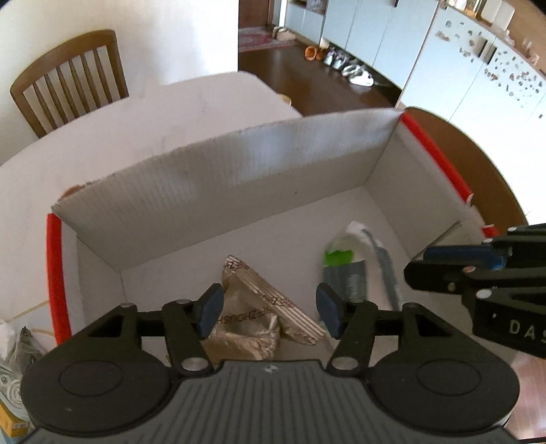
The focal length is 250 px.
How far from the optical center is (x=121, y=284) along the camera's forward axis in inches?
7.64

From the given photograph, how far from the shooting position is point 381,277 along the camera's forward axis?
172 millimetres

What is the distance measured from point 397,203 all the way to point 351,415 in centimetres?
22.8

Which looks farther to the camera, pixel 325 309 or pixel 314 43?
pixel 314 43

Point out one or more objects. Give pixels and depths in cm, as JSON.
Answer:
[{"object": "gold packet", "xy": [253, 314], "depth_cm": 15.5}, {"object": "open box", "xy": [218, 178], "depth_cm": 17.2}]

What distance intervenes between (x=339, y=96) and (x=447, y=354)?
1.955 metres

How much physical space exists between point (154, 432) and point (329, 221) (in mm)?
232

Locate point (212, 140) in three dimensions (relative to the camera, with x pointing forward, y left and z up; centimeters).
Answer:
(14.3, 3.5, 5.2)

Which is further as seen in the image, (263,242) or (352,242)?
(263,242)

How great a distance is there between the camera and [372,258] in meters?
0.176

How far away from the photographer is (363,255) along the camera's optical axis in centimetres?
18.4

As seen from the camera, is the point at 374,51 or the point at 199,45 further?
the point at 374,51

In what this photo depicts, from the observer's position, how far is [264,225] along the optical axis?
0.239 metres

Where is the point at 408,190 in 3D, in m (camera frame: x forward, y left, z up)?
(0.210, -0.126, 0.034)

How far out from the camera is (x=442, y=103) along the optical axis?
4.109 ft

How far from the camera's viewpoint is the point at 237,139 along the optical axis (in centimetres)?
15.1

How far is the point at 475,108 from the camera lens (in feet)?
3.435

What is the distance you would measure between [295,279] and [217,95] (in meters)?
0.288
